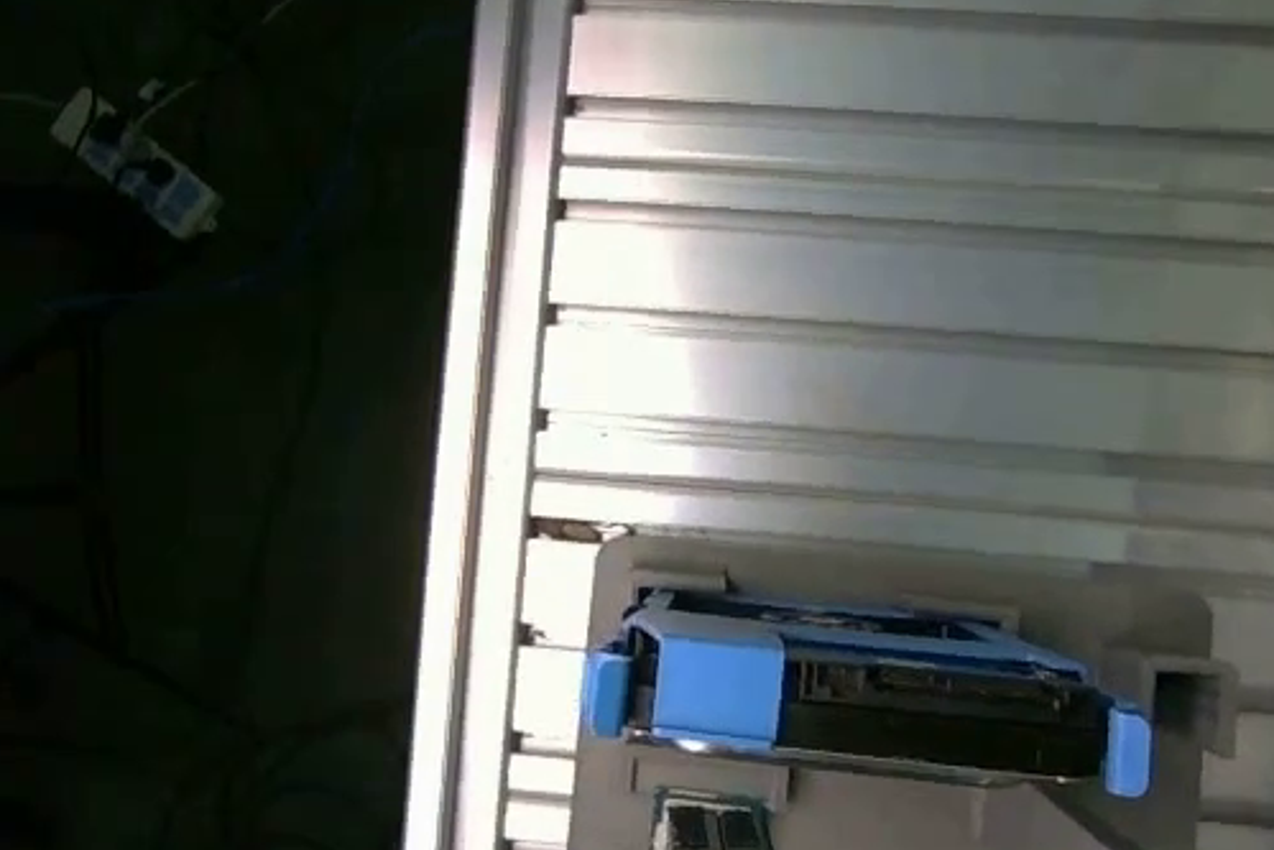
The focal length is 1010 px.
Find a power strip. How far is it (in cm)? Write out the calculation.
Location: (90, 123)
Endpoints: (63, 107), (212, 228)
Size in the image = √((212 - 63)² + (228 - 107)²) = 192 px
True size ≈ 24.5 cm
Depth = focal length · true size / size in the image = 1010 · 24.5 / 192 = 128.9 cm
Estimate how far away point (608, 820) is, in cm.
35.8
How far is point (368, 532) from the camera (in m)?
1.227
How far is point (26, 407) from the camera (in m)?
1.252
